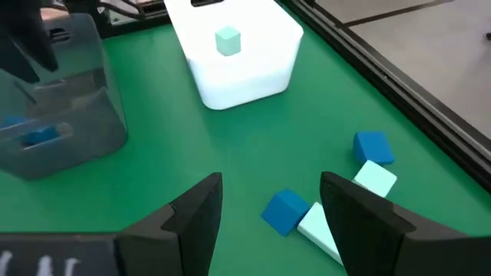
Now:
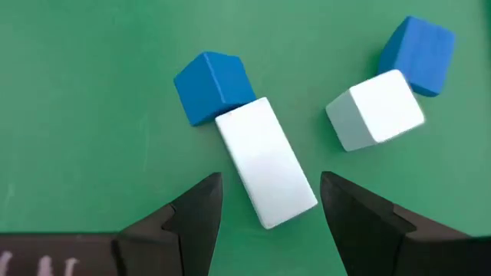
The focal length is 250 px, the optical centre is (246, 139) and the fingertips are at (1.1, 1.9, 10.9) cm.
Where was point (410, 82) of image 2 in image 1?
[377, 162]
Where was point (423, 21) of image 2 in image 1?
[365, 132]
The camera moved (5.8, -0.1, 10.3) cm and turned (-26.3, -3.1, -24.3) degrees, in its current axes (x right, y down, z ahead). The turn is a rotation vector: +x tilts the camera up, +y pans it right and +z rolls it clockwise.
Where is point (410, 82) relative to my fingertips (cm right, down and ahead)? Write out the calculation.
In image 1: (377, 162)
Lens distortion: small, but there's too little parallax to triangulate reliably
Depth ≈ 12.9 cm
Right of the camera = (x - centre x) * depth / focal length = (410 - 246) * 12.9 / 250 = 8.5 cm
Down from the camera = (y - centre y) * depth / focal length = (82 - 139) * 12.9 / 250 = -2.9 cm
From the fingertips = (right, down, depth) - fingertips = (8.5, -2.9, 12.9) - (1.1, 1.9, 10.9) = (7.4, -4.8, 2.0) cm
Between the fingers? no
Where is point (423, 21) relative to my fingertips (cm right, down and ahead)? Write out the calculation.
In image 1: (365, 132)
Lens distortion: small
Corrected for the turn = (365, 132) rotated by (26.3, 3.1, 24.3) degrees = (409, 71)
Parallax in y = 71 - 21 = 50 px
Pixels from centre = 71 - 139 = -68 px
Depth = (focal length * move down - pixels from centre * move ahead) / parallax = (250 * (-0.1) - (-68) * 10.3) / 50 = (-25 - (-700.4)) / 50 = 675.4 / 50 = 13.5 cm
Right of the camera ≈ 9.7 cm
Down from the camera ≈ -6.5 cm
From the fingertips = (right, down, depth) - fingertips = (9.7, -6.5, 13.5) - (1.1, 1.9, 10.9) = (8.6, -8.4, 2.6) cm
Between the fingers? no
